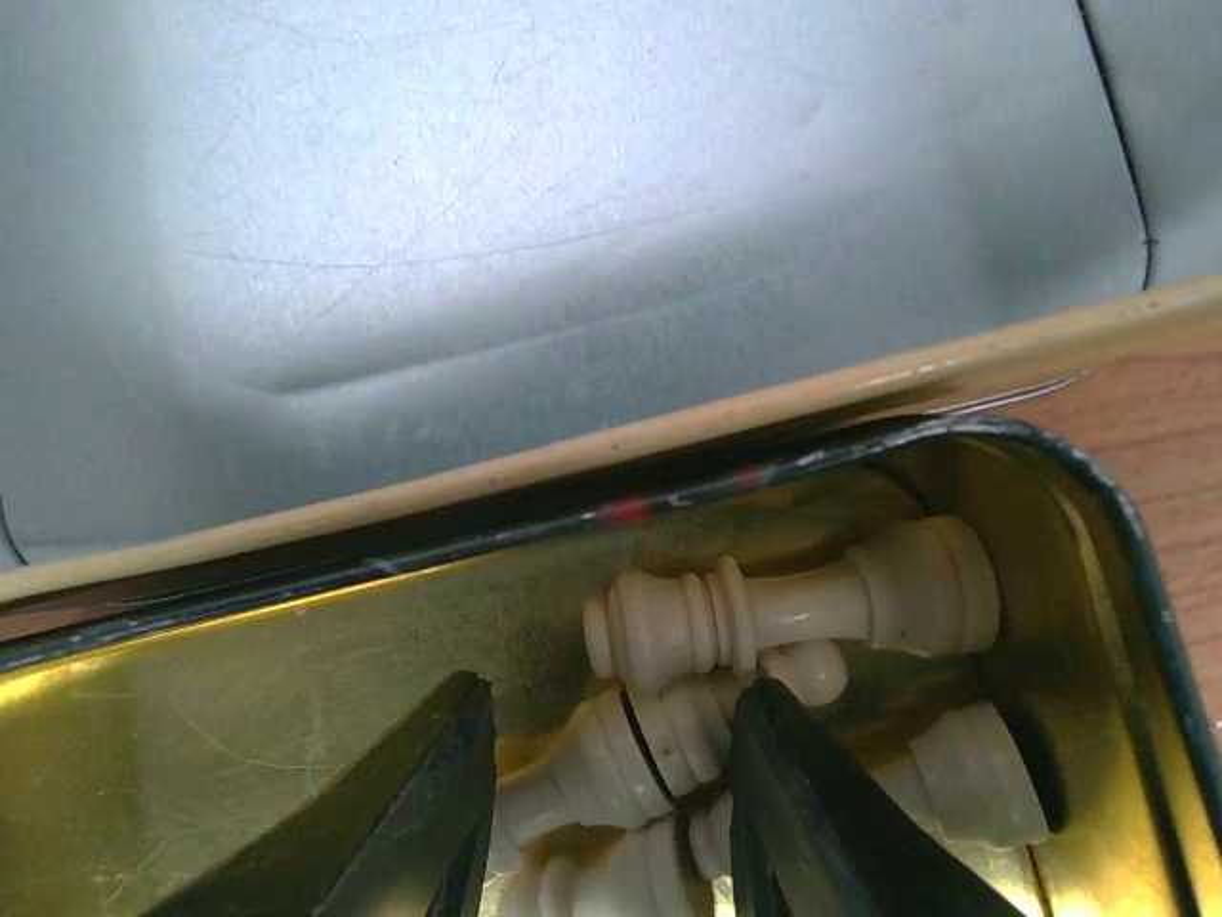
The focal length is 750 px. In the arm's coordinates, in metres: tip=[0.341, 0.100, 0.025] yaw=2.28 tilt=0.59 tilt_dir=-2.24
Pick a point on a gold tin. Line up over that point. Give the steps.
Gold tin: pixel (167, 726)
Spot straight below the gripper: (621, 709)
Gap right in the image ≈ -0.075 m
Gap up in the image ≈ -0.007 m
Image right, in the arm's axes = (cos(yaw), sin(yaw)) = (cos(2.28), sin(2.28)) = (-0.651, 0.759)
Image up, in the arm's axes = (-sin(yaw), cos(yaw)) = (-0.759, -0.651)
Move = gap right · image right + gap up · image up = -0.075 · (-0.651, 0.759) + (-0.007) · (-0.759, -0.651) = (0.054, -0.052) m
Target = tip + move = (0.341, 0.100) + (0.054, -0.052) = (0.395, 0.048) m
Length of the move = √(0.054² + (-0.052)²) = 0.075 m
Lined up already (within 0.02 m)? 0.075 ≥ 0.02, so no
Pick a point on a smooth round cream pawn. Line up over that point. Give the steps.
Smooth round cream pawn: pixel (913, 591)
Spot straight below the gripper: (621, 709)
Gap right in the image ≈ 0.035 m
Gap up in the image ≈ 0.015 m
Image right, in the arm's axes = (cos(yaw), sin(yaw)) = (cos(2.28), sin(2.28)) = (-0.651, 0.759)
Image up, in the arm's axes = (-sin(yaw), cos(yaw)) = (-0.759, -0.651)
Move = gap right · image right + gap up · image up = 0.035 · (-0.651, 0.759) + 0.015 · (-0.759, -0.651) = (-0.034, 0.017) m
Target = tip + move = (0.341, 0.100) + (-0.034, 0.017) = (0.307, 0.117) m
Length of the move = √((-0.034)² + 0.017²) = 0.038 m
Lined up already (within 0.02 m)? 0.038 ≥ 0.02, so no
